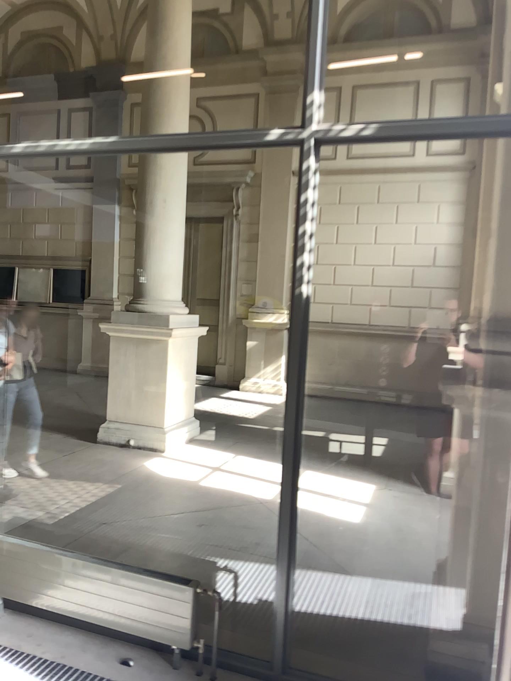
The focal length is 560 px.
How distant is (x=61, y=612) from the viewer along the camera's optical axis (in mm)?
2682

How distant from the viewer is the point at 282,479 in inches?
93.3

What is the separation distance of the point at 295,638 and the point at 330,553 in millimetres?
1001

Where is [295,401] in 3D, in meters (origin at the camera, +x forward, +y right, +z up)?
(2.33, 0.17, -0.29)

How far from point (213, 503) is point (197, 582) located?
1341mm

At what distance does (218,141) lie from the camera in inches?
102

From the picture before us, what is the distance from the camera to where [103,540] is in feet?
12.1

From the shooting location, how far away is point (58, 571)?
2.64 metres

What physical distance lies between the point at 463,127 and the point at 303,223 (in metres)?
0.69

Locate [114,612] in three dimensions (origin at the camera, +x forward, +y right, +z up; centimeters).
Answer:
(255, -64, -127)

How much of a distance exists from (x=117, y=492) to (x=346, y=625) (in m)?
2.37

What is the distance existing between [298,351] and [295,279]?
30 centimetres

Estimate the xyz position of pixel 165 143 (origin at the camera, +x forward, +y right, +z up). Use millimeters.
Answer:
(2537, -404, 856)

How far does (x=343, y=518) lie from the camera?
4.29m

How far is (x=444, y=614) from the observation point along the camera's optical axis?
2.61 m

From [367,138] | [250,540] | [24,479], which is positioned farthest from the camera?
[24,479]

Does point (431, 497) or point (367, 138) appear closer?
point (367, 138)

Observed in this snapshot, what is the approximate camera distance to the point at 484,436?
2.42 m

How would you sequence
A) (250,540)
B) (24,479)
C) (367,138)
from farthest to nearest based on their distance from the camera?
1. (24,479)
2. (250,540)
3. (367,138)

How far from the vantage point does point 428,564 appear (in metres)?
3.64

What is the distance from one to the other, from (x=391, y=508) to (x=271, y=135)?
3281 mm

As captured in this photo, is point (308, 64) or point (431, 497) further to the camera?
point (431, 497)
